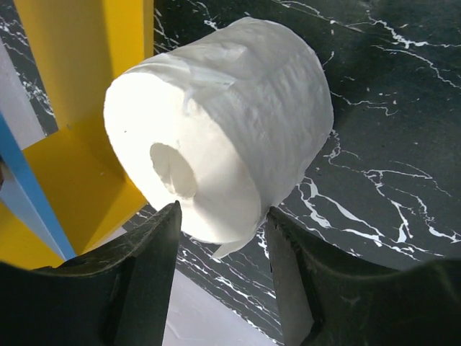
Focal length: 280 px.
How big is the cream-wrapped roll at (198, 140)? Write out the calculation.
True span ≈ 14.1 cm
Opposite edges: (147, 200), (292, 32)
Span in pixels = √((292 - 147)² + (200 - 32)²) = 222 px
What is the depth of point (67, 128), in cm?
43.8
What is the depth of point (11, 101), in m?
0.499
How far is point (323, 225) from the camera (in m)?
0.258
